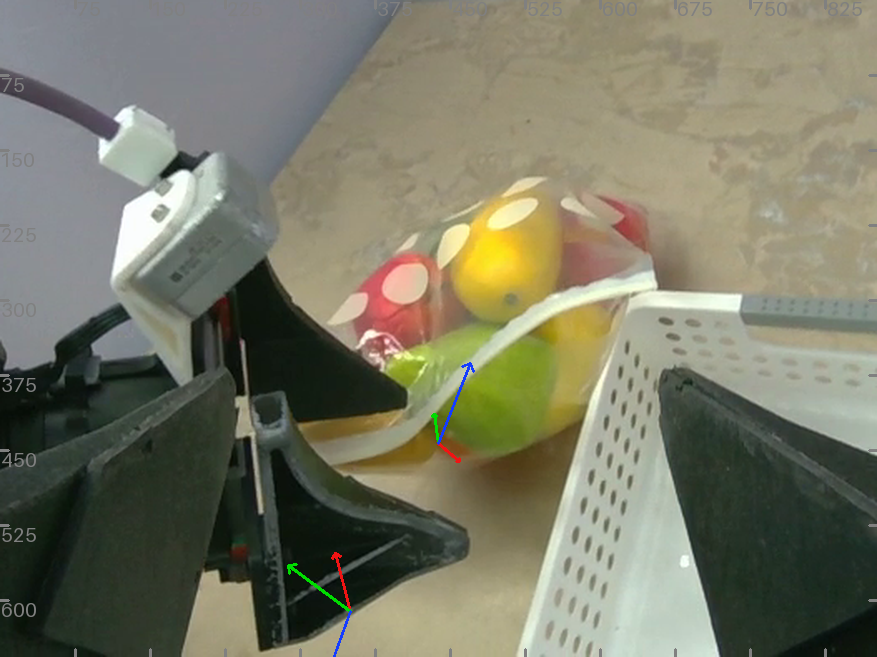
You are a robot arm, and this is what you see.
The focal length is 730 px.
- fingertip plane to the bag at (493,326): 16.0 cm
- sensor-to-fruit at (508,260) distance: 38.7 cm
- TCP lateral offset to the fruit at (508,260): 3.0 cm to the right
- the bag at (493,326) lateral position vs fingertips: 2.2 cm to the right
